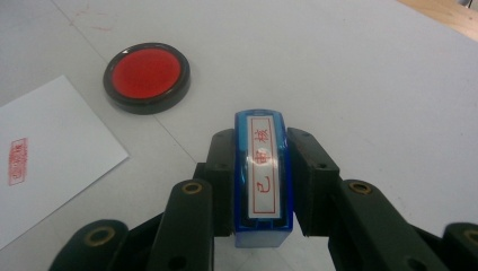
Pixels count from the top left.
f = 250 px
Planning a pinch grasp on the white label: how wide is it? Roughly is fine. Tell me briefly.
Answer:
1 cm, roughly.
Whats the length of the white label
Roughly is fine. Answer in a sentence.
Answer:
It comes to about 4 cm.
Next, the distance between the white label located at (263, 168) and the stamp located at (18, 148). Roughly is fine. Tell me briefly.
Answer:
Somewhere around 19 cm.
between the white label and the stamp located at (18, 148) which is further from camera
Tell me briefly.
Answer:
Probably the stamp.
